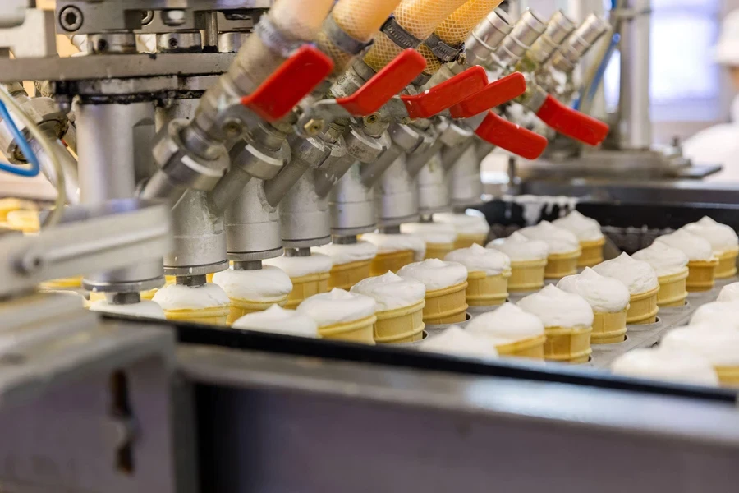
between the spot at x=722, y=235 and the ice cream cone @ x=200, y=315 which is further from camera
The spot at x=722, y=235
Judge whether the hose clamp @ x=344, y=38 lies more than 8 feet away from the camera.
No
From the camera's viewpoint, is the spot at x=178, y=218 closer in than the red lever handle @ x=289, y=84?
No
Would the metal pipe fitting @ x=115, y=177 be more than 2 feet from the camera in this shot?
Yes
